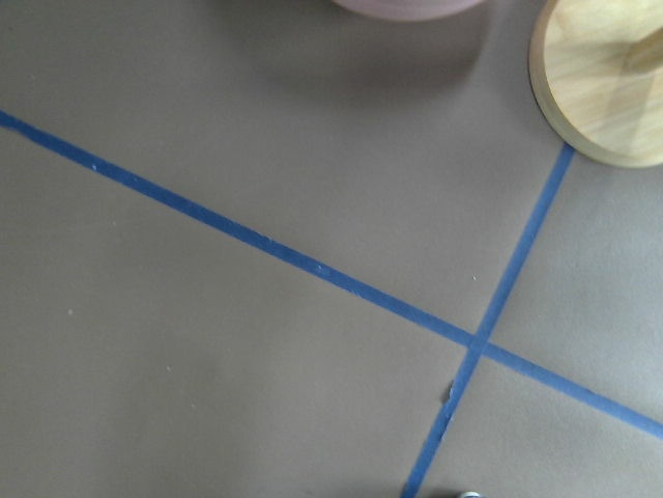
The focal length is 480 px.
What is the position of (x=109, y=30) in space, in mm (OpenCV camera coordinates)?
(-150, -146, 322)

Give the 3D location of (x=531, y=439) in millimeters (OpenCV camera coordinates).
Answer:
(138, 133, 332)

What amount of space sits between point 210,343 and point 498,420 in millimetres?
204

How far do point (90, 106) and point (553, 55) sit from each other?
0.318 metres

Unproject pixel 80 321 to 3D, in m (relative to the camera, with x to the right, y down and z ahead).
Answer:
(-0.165, 0.048, 0.312)

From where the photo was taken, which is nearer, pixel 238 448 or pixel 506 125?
pixel 238 448

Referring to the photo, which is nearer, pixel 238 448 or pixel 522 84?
pixel 238 448

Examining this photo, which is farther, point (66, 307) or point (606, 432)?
point (606, 432)

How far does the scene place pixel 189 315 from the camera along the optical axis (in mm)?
318

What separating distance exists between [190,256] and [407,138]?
0.169 m

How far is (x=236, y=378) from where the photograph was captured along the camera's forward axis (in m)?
0.318

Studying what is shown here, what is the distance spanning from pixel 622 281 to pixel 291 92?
10.61 inches

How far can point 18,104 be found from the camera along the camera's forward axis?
1.033 ft

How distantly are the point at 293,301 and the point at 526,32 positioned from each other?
0.254 m

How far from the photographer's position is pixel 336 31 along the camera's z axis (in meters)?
0.333

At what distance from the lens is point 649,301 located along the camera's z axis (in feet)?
1.127

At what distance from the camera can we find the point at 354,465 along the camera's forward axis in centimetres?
32.2

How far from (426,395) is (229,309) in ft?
0.479

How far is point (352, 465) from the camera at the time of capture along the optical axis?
0.322 m

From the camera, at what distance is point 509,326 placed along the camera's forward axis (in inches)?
13.16

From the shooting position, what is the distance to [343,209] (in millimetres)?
329
